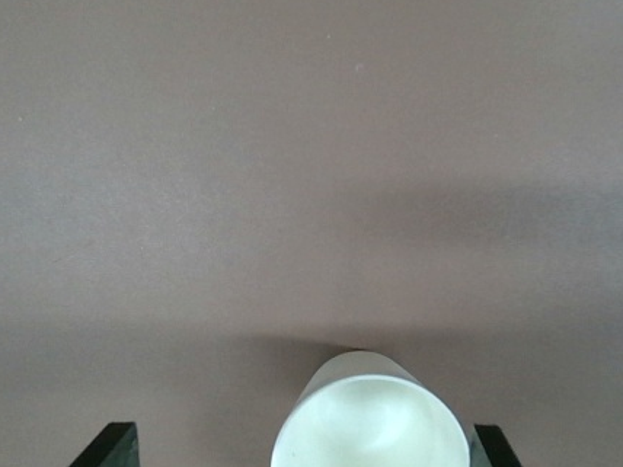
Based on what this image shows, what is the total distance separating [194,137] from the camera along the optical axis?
11.67 inches

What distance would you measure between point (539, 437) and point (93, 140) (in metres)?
0.283

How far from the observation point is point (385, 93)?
11.52 inches

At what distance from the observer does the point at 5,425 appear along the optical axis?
0.304m

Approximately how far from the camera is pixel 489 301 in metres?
0.294

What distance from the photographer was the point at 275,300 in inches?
11.71

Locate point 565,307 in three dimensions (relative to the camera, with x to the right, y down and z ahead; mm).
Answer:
(135, 40, 293)

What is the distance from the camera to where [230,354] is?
0.299m

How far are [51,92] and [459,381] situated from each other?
26.2 centimetres

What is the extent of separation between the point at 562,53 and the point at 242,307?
8.44 inches

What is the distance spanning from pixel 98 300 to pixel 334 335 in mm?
125

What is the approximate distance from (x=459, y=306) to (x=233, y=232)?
4.92 inches

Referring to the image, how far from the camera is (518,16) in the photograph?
289 millimetres

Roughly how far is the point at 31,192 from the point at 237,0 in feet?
0.481

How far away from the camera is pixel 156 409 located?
0.301 meters

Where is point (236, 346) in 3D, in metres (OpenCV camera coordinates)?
(-0.039, 0.060, 0.299)

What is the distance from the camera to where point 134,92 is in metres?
0.297

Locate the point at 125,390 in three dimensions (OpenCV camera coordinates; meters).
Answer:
(-0.098, 0.083, 0.301)
